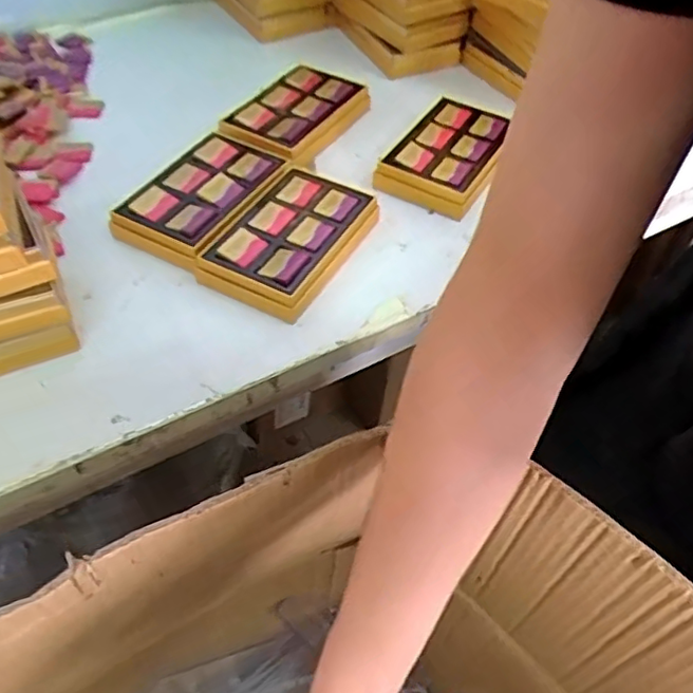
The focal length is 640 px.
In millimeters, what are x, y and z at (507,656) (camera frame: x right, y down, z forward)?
(134, 258, 533)

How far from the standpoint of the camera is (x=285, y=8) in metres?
0.917

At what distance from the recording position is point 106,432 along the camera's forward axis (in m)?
0.492

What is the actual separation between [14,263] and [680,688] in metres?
0.516

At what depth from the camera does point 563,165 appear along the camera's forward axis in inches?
9.89

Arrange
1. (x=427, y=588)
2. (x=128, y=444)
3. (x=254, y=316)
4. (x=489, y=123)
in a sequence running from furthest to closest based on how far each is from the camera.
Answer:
(x=489, y=123) > (x=254, y=316) > (x=128, y=444) > (x=427, y=588)

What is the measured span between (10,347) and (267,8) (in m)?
0.610

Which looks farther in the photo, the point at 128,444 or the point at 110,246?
the point at 110,246

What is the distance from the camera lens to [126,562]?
0.350 m

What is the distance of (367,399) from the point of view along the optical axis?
1.208m

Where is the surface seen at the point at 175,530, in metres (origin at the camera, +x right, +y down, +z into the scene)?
(-0.094, 0.102, 0.354)

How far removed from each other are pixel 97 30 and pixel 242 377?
30.08 inches

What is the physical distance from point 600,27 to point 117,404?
0.418m

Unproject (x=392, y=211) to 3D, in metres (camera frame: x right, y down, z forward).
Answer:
(0.048, -0.141, 0.671)

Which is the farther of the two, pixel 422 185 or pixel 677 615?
pixel 422 185

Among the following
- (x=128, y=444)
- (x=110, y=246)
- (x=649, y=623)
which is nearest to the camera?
(x=649, y=623)

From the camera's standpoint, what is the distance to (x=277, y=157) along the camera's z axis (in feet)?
2.194

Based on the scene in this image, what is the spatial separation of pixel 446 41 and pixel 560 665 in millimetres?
737

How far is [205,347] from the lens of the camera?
537 millimetres

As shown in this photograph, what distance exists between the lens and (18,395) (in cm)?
50.8

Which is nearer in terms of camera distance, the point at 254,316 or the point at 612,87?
the point at 612,87

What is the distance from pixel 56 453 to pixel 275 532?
0.180 meters

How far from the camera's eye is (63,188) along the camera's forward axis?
69.9 centimetres
